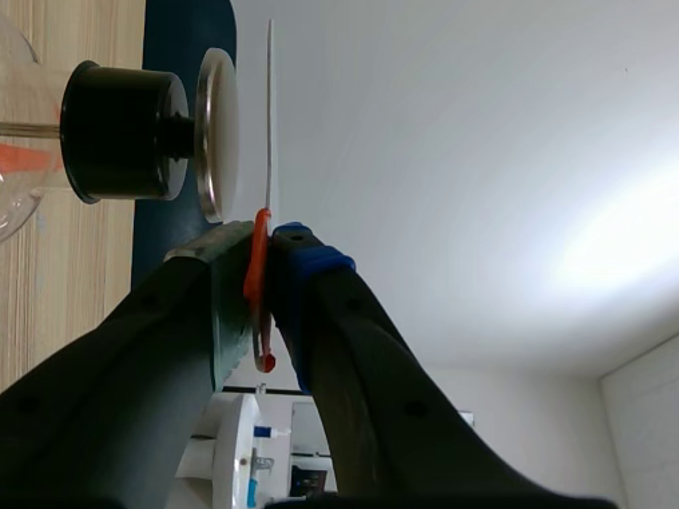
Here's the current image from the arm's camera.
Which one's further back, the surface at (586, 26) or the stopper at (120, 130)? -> The surface at (586, 26)
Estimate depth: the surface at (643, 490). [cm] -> 225.7 cm
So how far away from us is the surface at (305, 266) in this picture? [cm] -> 10.2 cm
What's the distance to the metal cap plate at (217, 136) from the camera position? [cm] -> 15.0 cm
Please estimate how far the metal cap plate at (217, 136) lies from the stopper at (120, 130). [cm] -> 2.8 cm
